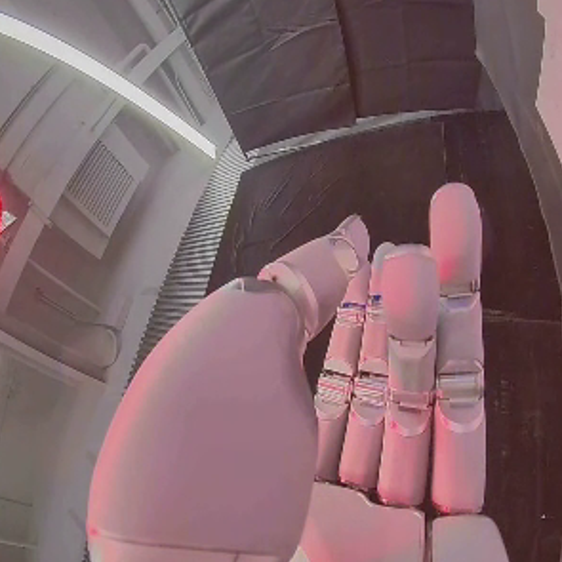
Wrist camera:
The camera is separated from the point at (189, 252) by 1.538 meters.
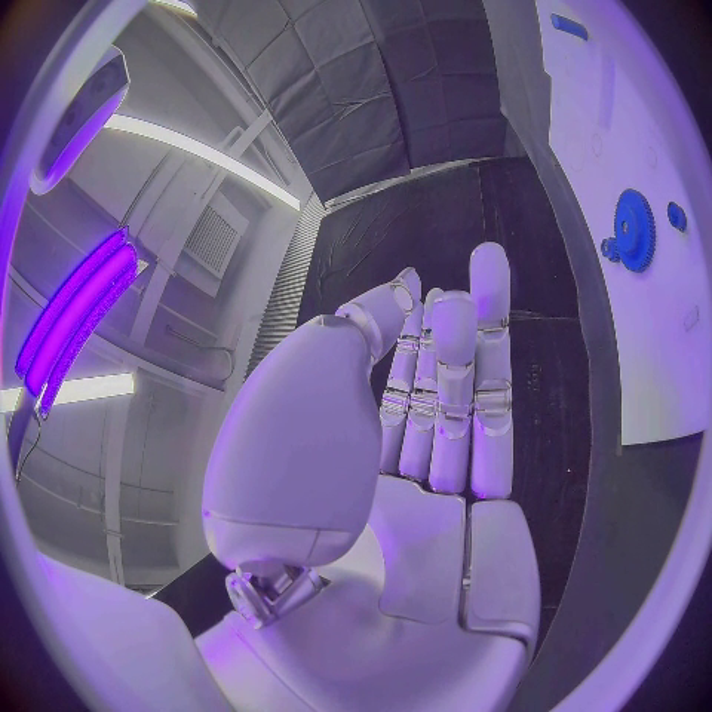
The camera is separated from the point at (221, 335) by 1.671 meters.
